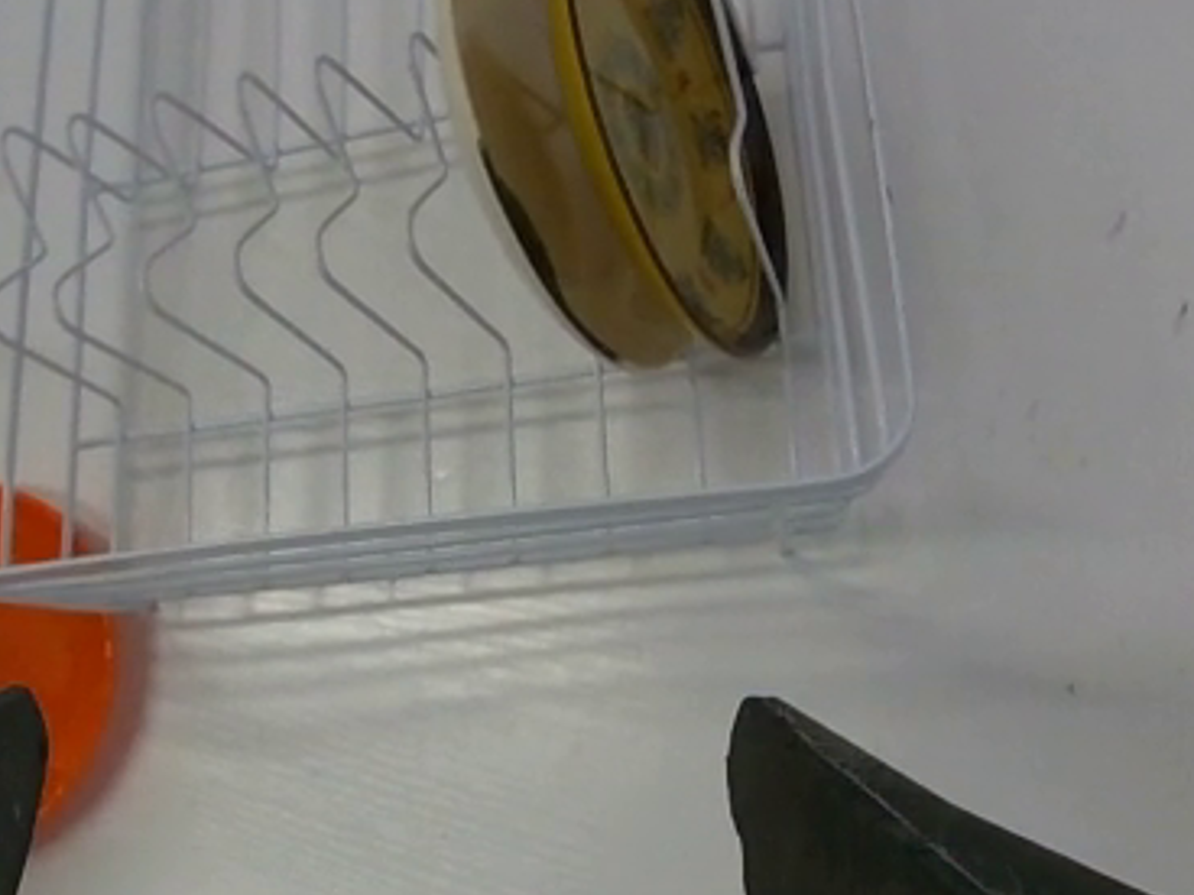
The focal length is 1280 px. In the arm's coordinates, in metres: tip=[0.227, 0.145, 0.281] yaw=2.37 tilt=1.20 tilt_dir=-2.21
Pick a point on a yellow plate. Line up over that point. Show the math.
Yellow plate: at (660, 92)
Where the gripper would land: (709, 878)
Error right in the picture ≈ 0.013 m (as if seen from straight overhead; perspective puts the point's pixel left of the landing spot)
Error up in the picture ≈ 0.213 m
Picture right, in the arm's axes = (cos(yaw), sin(yaw)) = (cos(2.37), sin(2.37)) = (-0.717, 0.697)
Picture up, in the arm's axes = (-sin(yaw), cos(yaw)) = (-0.697, -0.717)
Move = error right · picture right + error up · picture up = 0.013 · (-0.717, 0.697) + 0.213 · (-0.697, -0.717) = (-0.158, -0.144) m
Goal = tip + move = (0.227, 0.145) + (-0.158, -0.144) = (0.069, 0.001) m
Length of the move = √((-0.158)² + (-0.144)²) = 0.214 m
Already lined up (within 0.02 m)? 0.214 ≥ 0.02, so no
